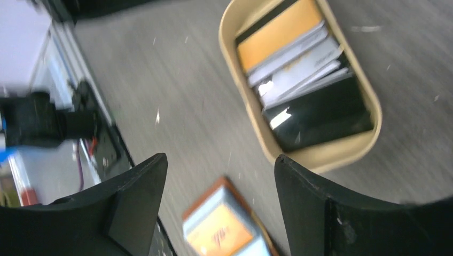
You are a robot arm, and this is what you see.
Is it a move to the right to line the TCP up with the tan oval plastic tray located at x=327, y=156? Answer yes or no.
Yes
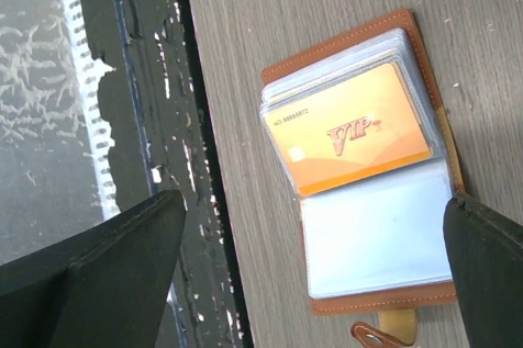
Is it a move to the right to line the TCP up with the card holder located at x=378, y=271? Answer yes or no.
Yes
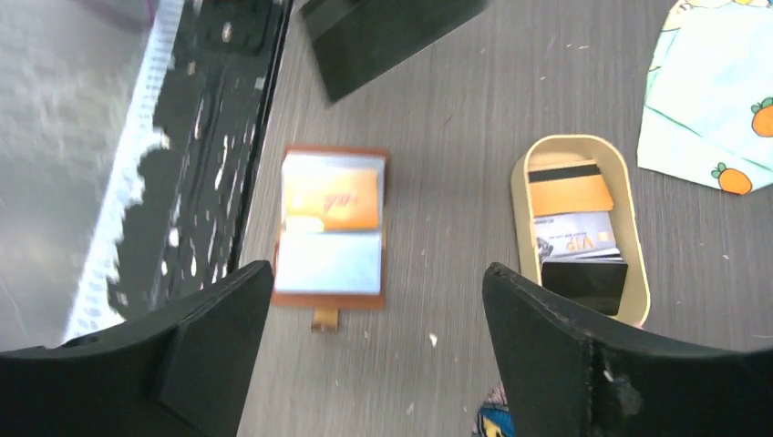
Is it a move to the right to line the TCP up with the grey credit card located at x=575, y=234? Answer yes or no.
Yes
